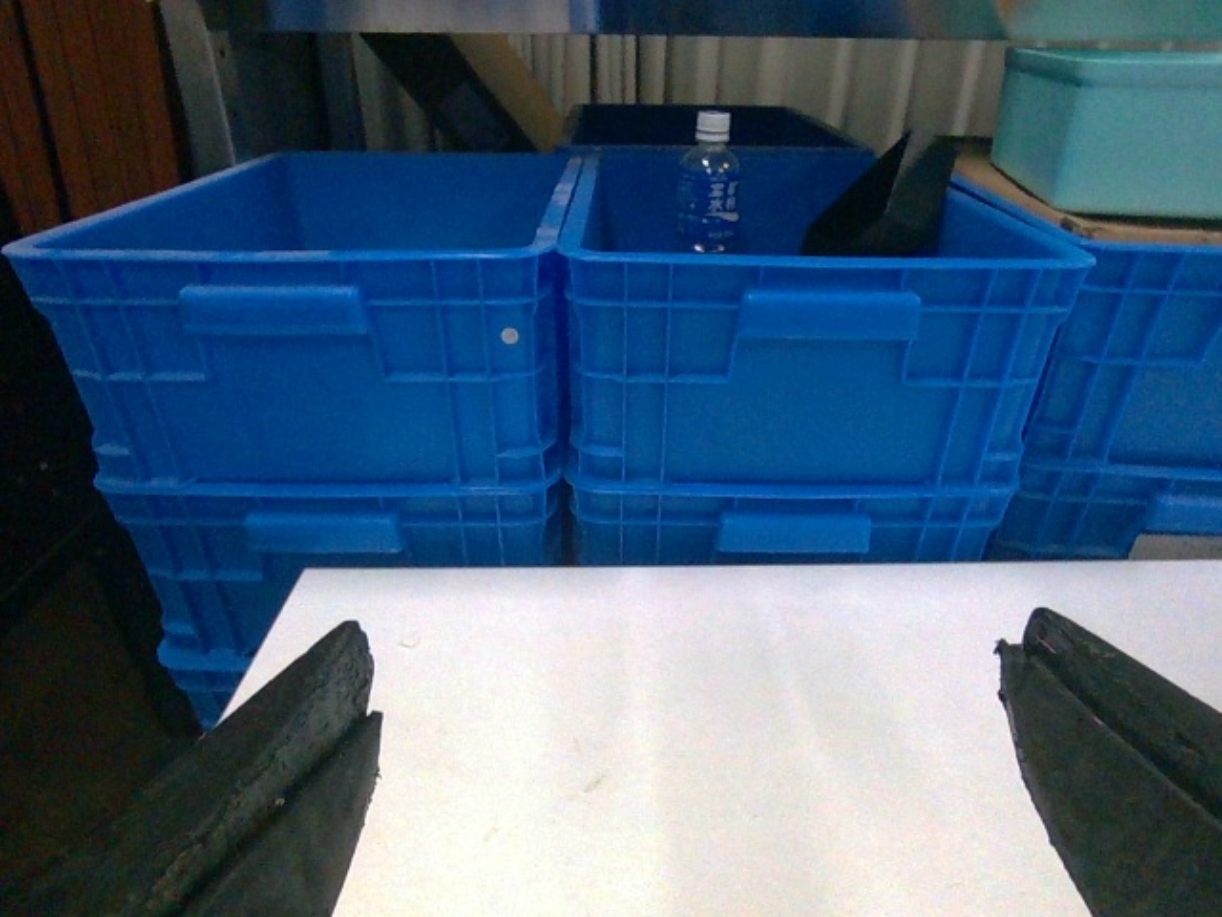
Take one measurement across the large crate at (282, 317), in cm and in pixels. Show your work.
Physical size ≈ 30.8 cm
Opposite edges: (46, 316), (558, 319)
Size in the image = sqrt((558 - 46)^2 + (319 - 316)^2) = 512 px
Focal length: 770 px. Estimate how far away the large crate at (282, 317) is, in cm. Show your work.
Distance = focal length * physical size / size in the image = 770 * 30.8 / 512 = 46.3 cm
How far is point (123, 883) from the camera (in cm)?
6.6
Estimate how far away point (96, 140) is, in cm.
85.1
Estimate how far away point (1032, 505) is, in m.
0.57
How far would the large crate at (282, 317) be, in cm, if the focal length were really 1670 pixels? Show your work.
Distance = focal length * physical size / size in the image = 1670 * 30.8 / 512 = 100.5 cm
